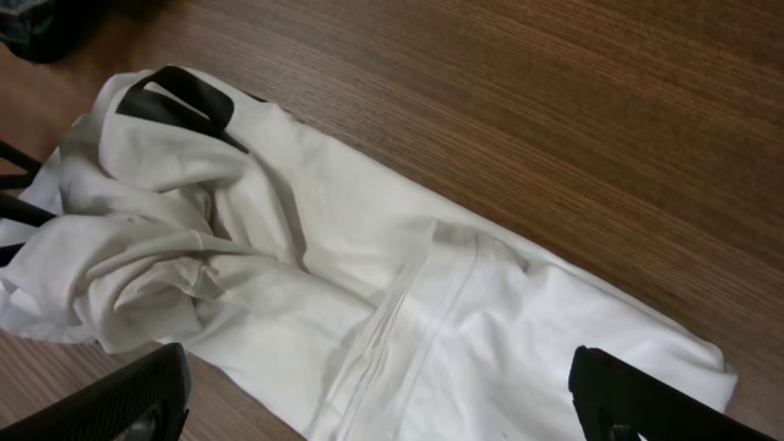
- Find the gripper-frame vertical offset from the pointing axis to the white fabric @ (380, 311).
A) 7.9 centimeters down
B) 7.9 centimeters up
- A
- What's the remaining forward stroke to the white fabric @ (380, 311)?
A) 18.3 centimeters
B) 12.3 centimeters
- B
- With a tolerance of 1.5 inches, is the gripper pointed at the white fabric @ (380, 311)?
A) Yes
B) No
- B
